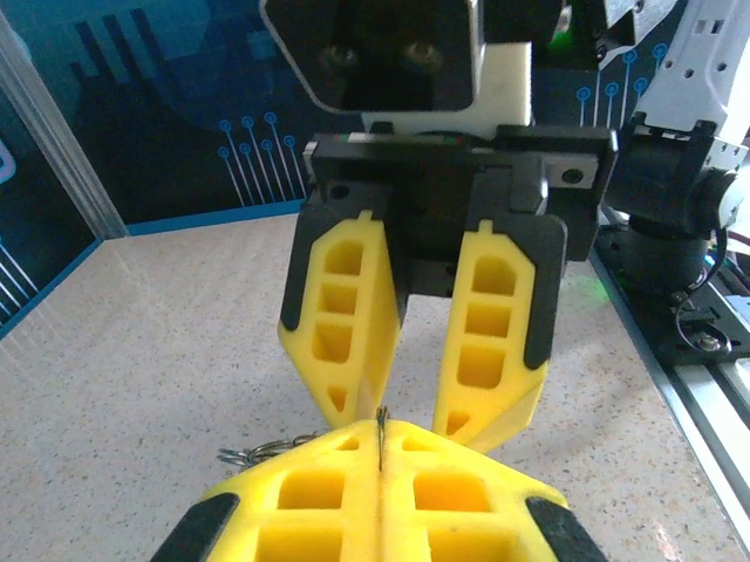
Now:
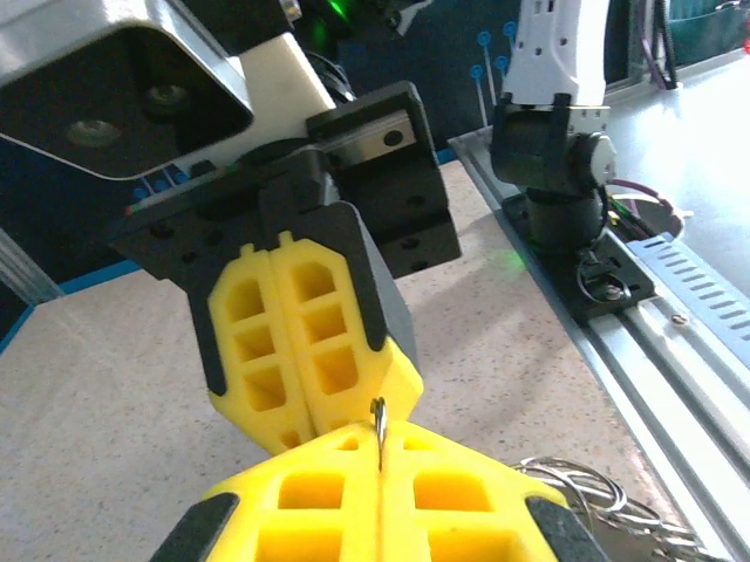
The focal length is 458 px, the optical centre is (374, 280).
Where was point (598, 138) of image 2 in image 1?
[734, 176]
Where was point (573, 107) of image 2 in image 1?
[716, 137]
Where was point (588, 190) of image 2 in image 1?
[706, 230]
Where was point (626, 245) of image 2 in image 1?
[726, 298]
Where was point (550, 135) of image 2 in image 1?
[680, 163]
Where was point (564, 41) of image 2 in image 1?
[722, 66]
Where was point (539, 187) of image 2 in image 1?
[651, 217]
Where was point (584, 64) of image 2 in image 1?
[735, 96]
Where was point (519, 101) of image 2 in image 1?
[653, 123]
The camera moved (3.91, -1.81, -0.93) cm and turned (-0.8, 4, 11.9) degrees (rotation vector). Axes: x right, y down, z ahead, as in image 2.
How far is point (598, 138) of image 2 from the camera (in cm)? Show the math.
In image 1: (734, 176)
Lens distortion: small
With the camera's turn undone = (734, 176) rotated by (0.8, -4, -11.9) degrees = (659, 109)
Shift in x = 659 - 598 = 61 px
Pixels from centre = 659 - 374 = 285 px
Depth = (focal length × move right - pixels from centre × move ahead) / shift = (458 × 3.91 - 285 × (-0.93)) / 61 = (1790.78 - (-265.05)) / 61 = 2055.83 / 61 = 33.7 cm
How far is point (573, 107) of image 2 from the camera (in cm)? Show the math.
In image 1: (716, 137)
Lens distortion: small
With the camera's turn undone = (716, 137) rotated by (0.8, -4, -11.9) degrees = (635, 75)
Shift in x = 635 - 573 = 62 px
Pixels from centre = 635 - 374 = 261 px
Depth = (focal length × move right - pixels from centre × move ahead) / shift = (458 × 3.91 - 261 × (-0.93)) / 62 = (1790.78 - (-242.73)) / 62 = 2033.51 / 62 = 32.8 cm
